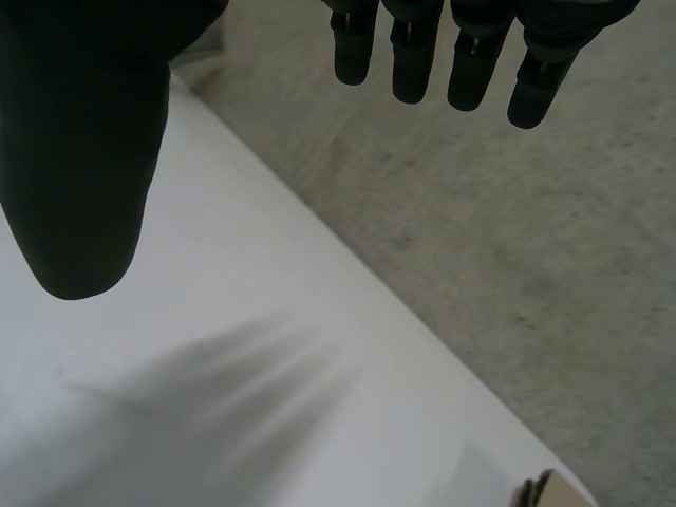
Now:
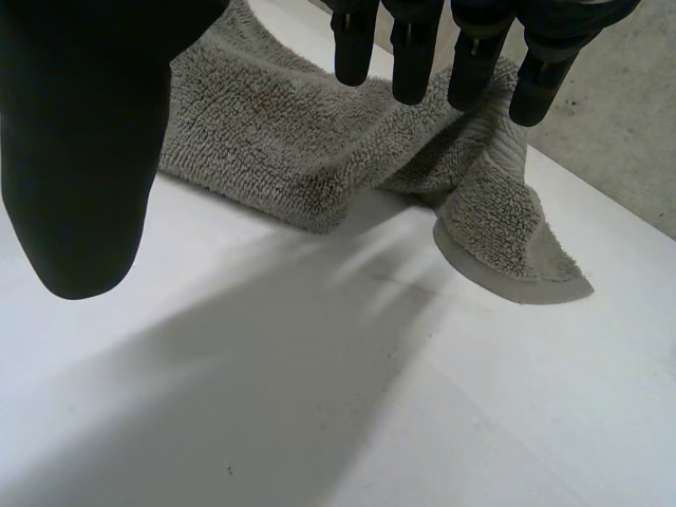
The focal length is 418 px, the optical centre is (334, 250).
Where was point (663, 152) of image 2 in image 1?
[472, 296]
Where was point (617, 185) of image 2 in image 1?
[436, 319]
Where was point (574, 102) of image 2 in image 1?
[407, 238]
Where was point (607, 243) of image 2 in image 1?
[405, 374]
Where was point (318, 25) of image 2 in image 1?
[189, 116]
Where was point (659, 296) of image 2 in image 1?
[436, 434]
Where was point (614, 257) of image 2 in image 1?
[406, 389]
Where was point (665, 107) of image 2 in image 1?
[474, 258]
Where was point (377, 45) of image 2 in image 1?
[248, 149]
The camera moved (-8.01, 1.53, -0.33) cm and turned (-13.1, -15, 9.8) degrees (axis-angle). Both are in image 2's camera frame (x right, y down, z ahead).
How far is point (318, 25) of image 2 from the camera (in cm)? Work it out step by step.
Same point in image 1: (189, 116)
Lens distortion: small
With the camera's turn undone = (189, 116) rotated by (13.1, 15, -9.8) degrees = (266, 33)
Disparity in x = 266 - 318 = -52 px
Pixels from centre = 266 - 334 = -68 px
Depth = (focal length × move right - pixels from centre × move ahead) / disparity = (418 × (-8.01) - (-68) × (-0.33)) / (-52) = (-3348.18 - 22.44) / (-52) = -3370.62 / (-52) = 64.8 cm
